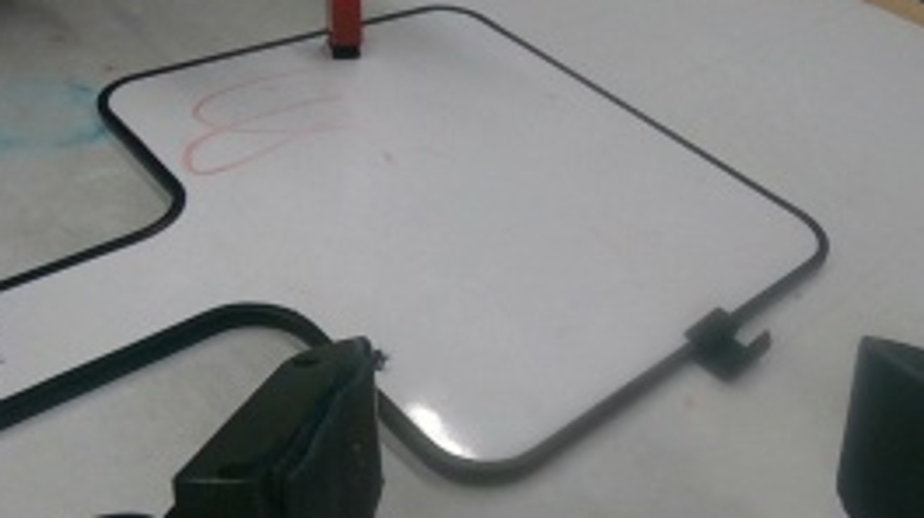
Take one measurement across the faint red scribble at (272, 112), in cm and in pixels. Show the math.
Physical size ≈ 5.1 cm
Endpoints: (191, 140), (330, 94)
Size in the image = √((330 - 191)² + (140 - 94)²) = 146 px
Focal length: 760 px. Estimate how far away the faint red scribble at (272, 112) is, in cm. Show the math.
Distance = focal length × physical size / size in the image = 760 × 5.1 / 146 = 26.5 cm
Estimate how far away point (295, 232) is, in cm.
21.5
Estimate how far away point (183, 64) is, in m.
0.27
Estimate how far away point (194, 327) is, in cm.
18.7
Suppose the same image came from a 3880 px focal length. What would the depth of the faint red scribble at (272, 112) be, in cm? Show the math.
Distance = focal length × physical size / size in the image = 3880 × 5.1 / 146 = 135.5 cm
